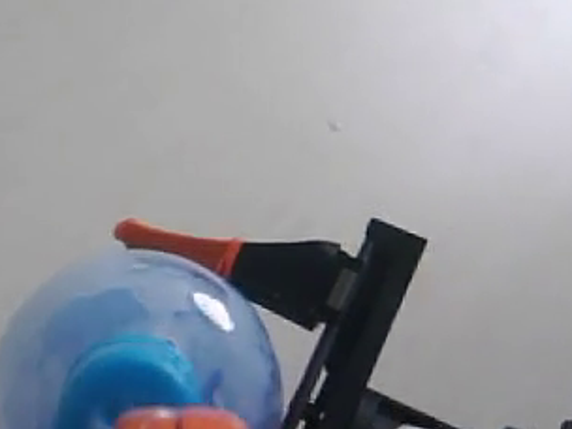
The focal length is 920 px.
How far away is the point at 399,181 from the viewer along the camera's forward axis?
21.30 inches

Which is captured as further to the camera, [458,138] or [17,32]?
[458,138]

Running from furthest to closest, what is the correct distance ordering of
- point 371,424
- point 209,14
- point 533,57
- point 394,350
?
point 533,57, point 209,14, point 394,350, point 371,424

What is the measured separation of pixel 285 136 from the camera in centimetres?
52.7

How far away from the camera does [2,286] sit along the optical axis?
43.4 cm

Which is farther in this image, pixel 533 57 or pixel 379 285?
pixel 533 57

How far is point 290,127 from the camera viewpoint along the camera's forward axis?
0.532 metres

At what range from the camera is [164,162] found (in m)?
0.494

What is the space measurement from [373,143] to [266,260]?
10.42 inches

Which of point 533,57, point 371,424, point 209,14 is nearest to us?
point 371,424

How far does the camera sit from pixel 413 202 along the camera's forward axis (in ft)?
1.766

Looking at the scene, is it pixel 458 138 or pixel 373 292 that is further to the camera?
pixel 458 138

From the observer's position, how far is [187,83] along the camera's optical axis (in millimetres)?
520

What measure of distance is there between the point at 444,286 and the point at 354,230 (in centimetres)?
5.8

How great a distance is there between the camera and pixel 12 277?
43.7 cm

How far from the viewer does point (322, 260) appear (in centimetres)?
29.6

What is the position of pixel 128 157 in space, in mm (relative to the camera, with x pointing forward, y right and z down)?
(488, -83, -31)

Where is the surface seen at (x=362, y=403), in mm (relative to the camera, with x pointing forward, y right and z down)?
(275, 22, 55)

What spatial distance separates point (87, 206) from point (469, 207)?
0.222m

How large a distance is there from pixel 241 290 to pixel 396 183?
0.260 metres

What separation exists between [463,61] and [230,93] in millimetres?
158

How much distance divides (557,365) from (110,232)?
253mm

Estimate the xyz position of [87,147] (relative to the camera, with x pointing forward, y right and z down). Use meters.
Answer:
(0.481, -0.105, -0.035)
